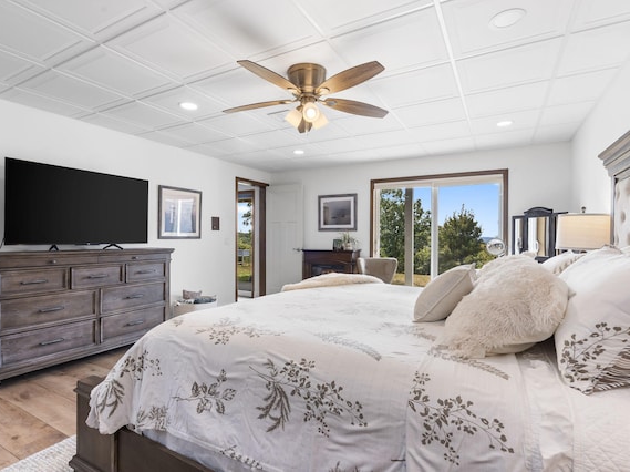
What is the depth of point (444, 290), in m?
1.607
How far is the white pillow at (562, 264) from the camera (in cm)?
182.2
